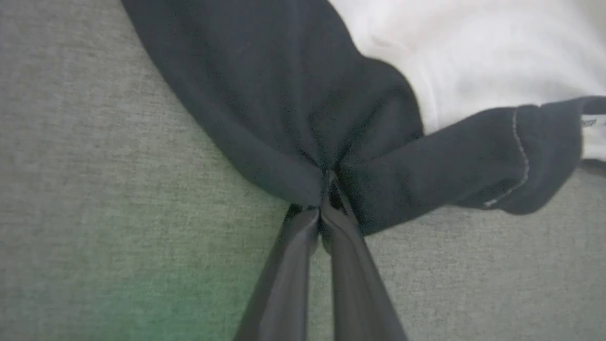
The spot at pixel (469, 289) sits 0.12 metres from the camera.
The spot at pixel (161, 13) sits 0.10 metres from the camera.
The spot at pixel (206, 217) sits 0.09 metres from the camera.
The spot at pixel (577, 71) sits 0.16 metres from the camera.
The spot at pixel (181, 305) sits 0.09 metres from the camera.
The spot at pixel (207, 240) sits 0.09 metres from the camera.
